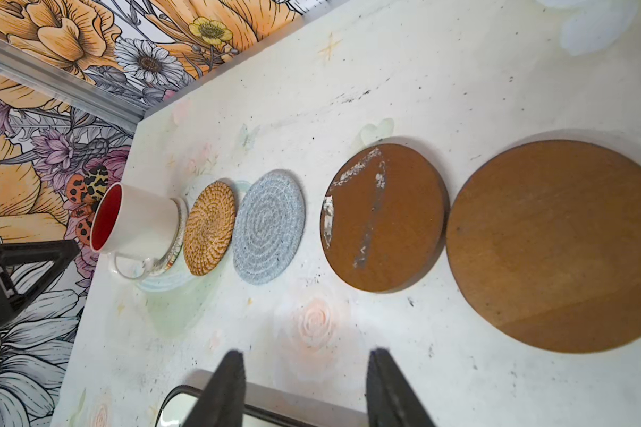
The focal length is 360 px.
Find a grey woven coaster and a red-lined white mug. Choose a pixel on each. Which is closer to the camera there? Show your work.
Grey woven coaster: pixel (270, 216), depth ≈ 36.9 cm
Red-lined white mug: pixel (135, 229), depth ≈ 43.9 cm
Depths: 36.9 < 43.9
Closer: grey woven coaster
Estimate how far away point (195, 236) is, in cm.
45.3
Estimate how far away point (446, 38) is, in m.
0.301
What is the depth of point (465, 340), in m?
0.219
